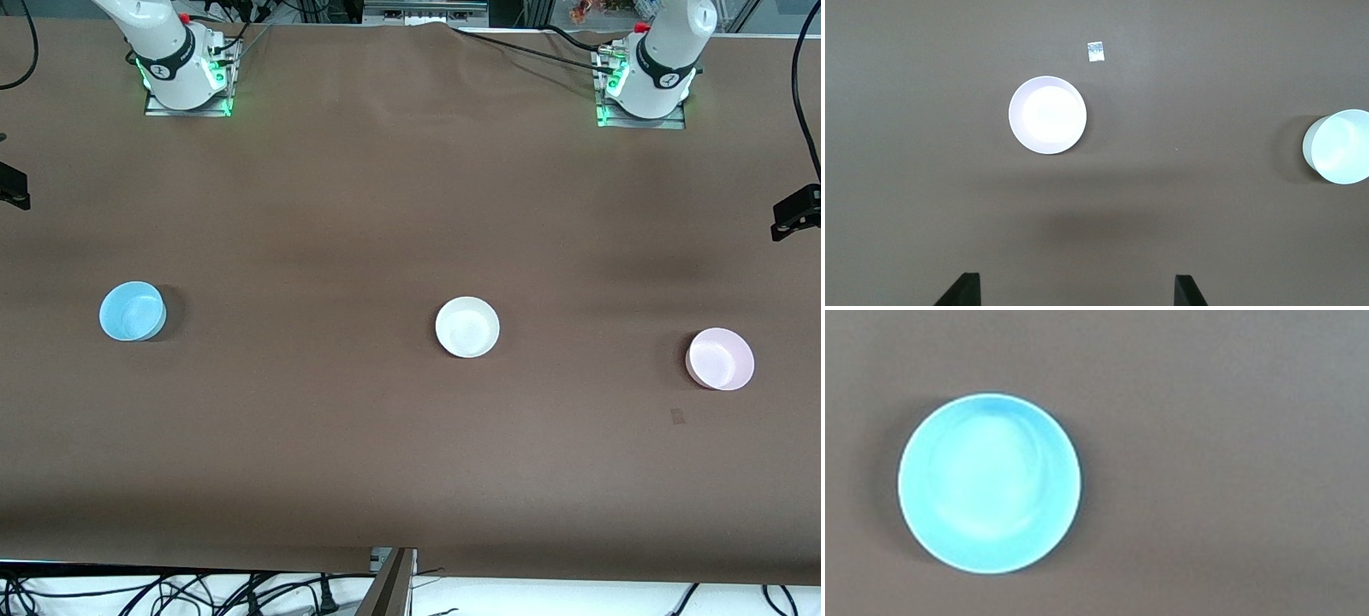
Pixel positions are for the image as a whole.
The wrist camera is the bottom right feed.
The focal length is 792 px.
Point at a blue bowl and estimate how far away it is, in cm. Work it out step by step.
Position in the image: (988, 484)
Edge pixels: (897, 484), (1082, 484)
Apparent span = 1082 - 897 = 185 px
Actual span ≈ 12.4 cm
Distance = focal length · actual span / apparent span = 792 · 12.4 / 185 = 53.1 cm
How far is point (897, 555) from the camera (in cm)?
57.5
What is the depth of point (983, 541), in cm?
56.5
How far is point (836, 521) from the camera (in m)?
0.566
